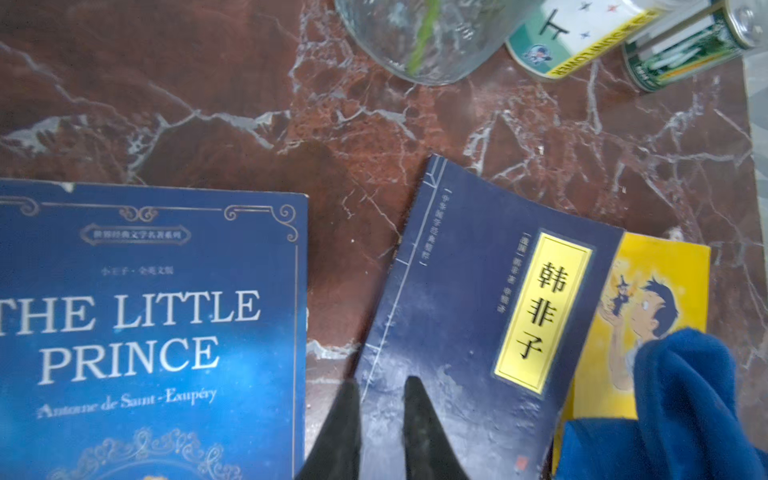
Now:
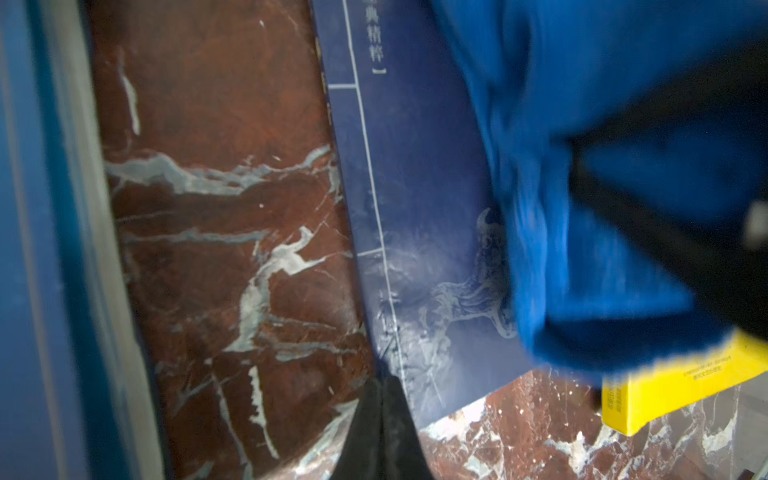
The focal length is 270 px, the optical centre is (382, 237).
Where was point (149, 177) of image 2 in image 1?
[308, 352]
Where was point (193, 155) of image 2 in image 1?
[327, 340]
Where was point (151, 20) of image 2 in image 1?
[320, 278]
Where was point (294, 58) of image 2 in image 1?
[379, 286]
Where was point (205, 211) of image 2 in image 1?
[328, 368]
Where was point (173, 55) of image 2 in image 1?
[326, 293]
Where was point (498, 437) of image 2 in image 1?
out of view
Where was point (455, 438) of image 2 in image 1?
out of view
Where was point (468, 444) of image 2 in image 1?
out of view
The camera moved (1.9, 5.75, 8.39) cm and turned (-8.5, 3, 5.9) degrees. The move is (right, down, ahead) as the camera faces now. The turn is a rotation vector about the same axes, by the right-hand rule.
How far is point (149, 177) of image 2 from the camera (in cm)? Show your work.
Match in image 1: (308, 352)
Lens distortion: small, but non-square pixels can throw off triangulation
Depth by eye ≈ 7.4 cm
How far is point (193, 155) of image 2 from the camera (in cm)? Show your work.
Match in image 1: (327, 340)
Lens distortion: small
With the camera's turn undone = (327, 340) rotated by (8.5, -3, -5.9) degrees = (324, 303)
Disparity in y = 303 - 155 = 148 px
Pixels from centre = 303 - 237 = 66 px
Depth = (focal length · move down - pixels from centre · move ahead) / disparity = (270 · 5.75 - 66 · 8.39) / 148 = (1552.5 - 553.74) / 148 = 998.76 / 148 = 6.7 cm
